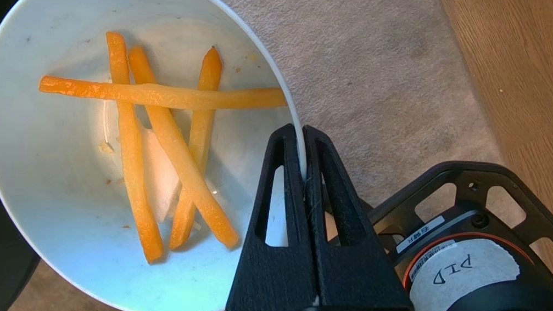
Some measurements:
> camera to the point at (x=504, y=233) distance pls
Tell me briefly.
Depth: 24 cm.
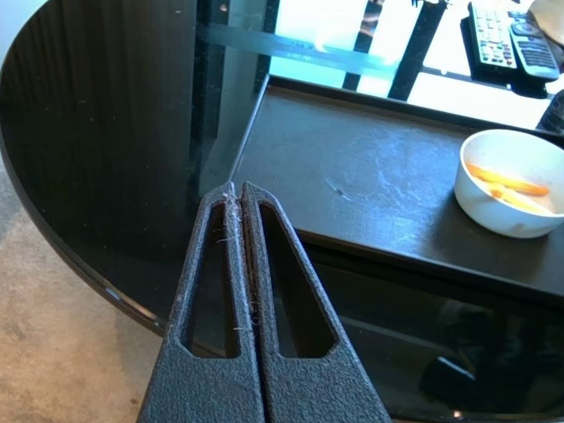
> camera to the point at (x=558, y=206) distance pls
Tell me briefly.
Depth: 55 cm.
